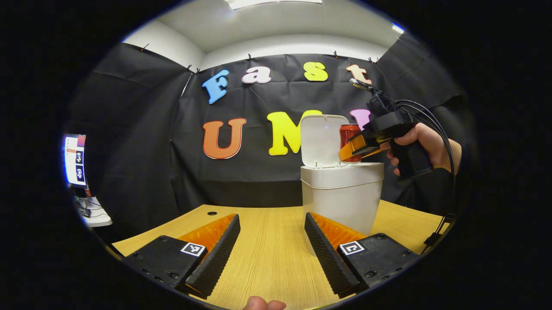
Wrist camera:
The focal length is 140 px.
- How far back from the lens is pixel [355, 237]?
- The camera is 3.1 inches from pixel [355, 237].
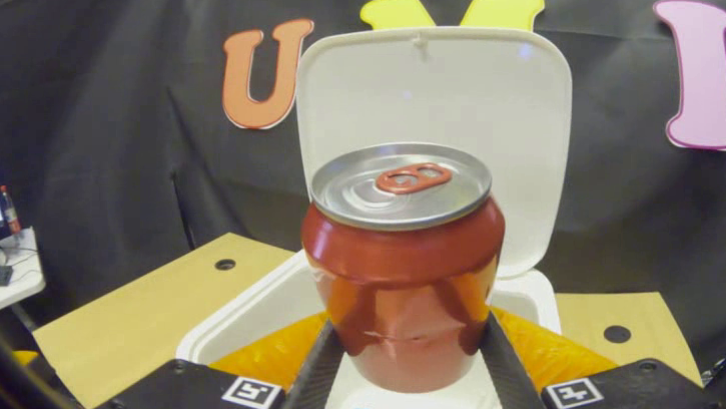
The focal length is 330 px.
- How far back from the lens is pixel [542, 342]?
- The camera is 3.9 inches from pixel [542, 342].
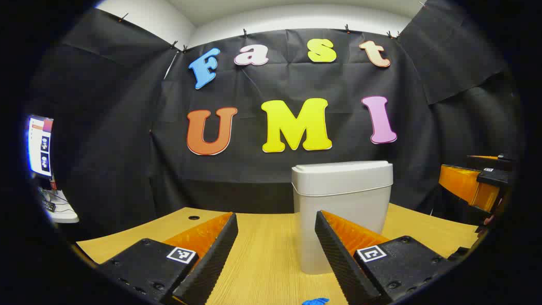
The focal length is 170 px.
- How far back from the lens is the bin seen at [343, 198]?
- The camera is 9.1 inches from the bin seen at [343, 198].
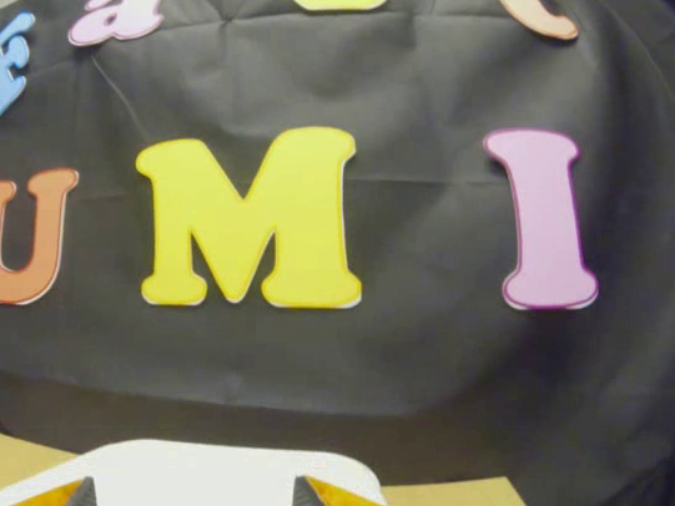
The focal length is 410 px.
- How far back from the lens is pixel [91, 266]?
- The camera is 23.6 inches from pixel [91, 266].
